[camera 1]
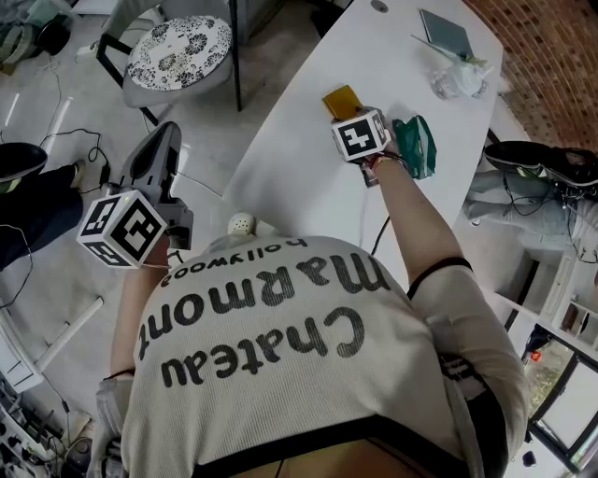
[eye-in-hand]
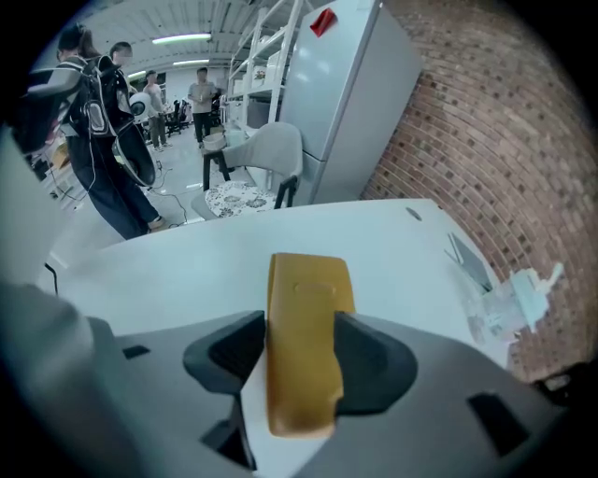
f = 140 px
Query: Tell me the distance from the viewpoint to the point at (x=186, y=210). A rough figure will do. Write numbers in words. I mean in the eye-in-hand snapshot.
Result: one hundred twenty centimetres
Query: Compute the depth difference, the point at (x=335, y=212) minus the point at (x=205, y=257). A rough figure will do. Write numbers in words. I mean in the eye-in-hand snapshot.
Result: ten centimetres
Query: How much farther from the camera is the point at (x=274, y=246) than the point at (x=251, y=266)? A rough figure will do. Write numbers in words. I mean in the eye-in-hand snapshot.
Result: two centimetres
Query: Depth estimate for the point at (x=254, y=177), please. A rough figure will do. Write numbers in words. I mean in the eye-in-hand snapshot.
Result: one hundred forty-six centimetres
